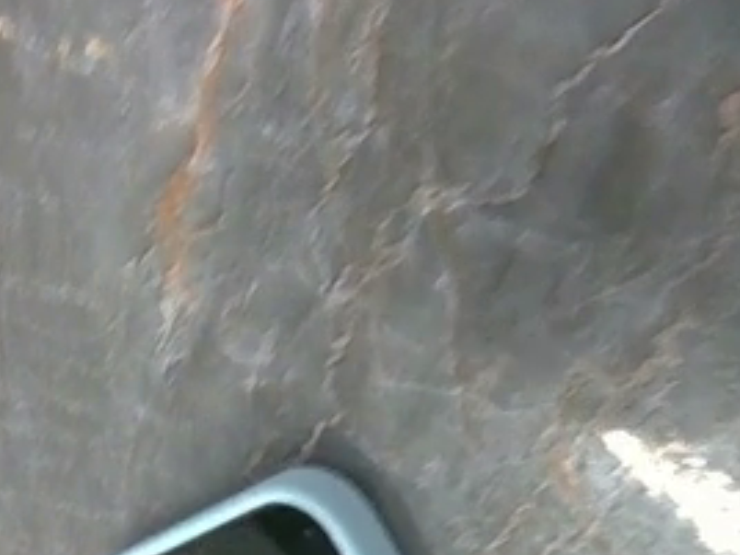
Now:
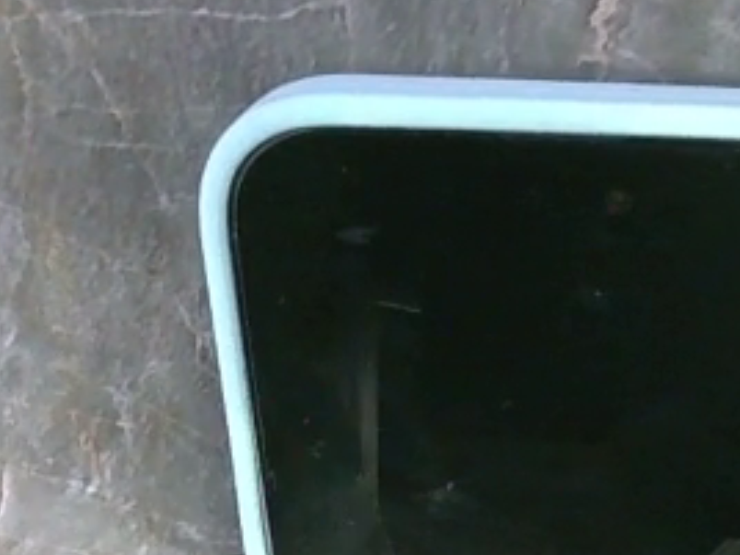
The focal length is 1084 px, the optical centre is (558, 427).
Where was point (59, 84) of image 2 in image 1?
[2, 519]
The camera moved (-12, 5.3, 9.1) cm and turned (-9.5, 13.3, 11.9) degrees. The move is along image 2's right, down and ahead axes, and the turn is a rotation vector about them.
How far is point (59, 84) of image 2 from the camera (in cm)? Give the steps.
Same point in image 1: (2, 519)
Lens distortion: small
Without the rotation = (2, 519) rotated by (9.5, -13.3, -11.9) degrees = (-338, 499)
Shift in y = 499 - 84 = 415 px
Pixels from centre = 499 - 427 = 72 px
Depth = (focal length * move down - pixels from centre * move ahead) / shift = (1084 * 5.3 - 72 * 9.1) / 415 = (5745.2 - 655.2) / 415 = 5090 / 415 = 12.3 cm
